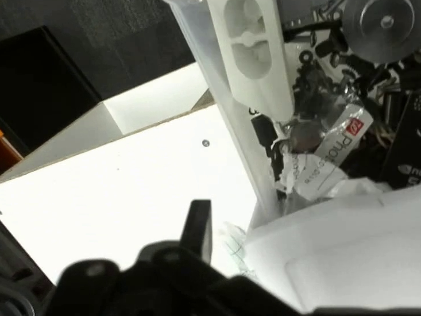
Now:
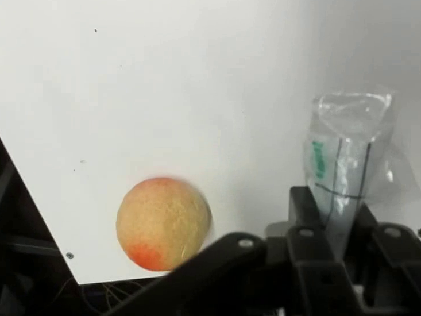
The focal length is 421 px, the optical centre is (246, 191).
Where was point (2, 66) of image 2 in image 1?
[31, 229]
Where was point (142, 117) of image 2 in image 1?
[122, 252]
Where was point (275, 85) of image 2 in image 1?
hidden
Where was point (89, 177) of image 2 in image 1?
hidden
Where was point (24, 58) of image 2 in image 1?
[43, 224]
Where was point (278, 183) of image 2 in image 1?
hidden
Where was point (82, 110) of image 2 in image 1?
[84, 250]
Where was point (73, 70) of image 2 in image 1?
[74, 229]
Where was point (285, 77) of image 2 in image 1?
hidden
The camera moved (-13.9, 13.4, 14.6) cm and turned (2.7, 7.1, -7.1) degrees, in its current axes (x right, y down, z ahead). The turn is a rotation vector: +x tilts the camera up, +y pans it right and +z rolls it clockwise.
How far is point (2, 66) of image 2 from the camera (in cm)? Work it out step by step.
Same point in image 1: (31, 229)
Lens distortion: small
With the camera's turn undone = (31, 229) rotated by (-2.7, -7.1, 7.1) degrees = (-45, 220)
Parallax in y = 220 − 66 = 154 px
Pixels from centre = 220 − 191 = 29 px
Depth = (focal length × move down − pixels from centre × move ahead) ÷ parallax = (421 × 13.4 − 29 × 14.6) ÷ 154 = (5641.4 − 423.4) ÷ 154 = 5218 ÷ 154 = 33.9 cm
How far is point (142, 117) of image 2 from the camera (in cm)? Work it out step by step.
Same point in image 1: (122, 252)
Lens distortion: small
With the camera's turn undone = (122, 252) rotated by (-2.7, -7.1, 7.1) degrees = (53, 256)
Parallax in y = 256 − 117 = 139 px
Pixels from centre = 256 − 191 = 65 px
Depth = (focal length × move down − pixels from centre × move ahead) ÷ parallax = (421 × 13.4 − 65 × 14.6) ÷ 139 = (5641.4 − 949) ÷ 139 = 4692.4 ÷ 139 = 33.8 cm
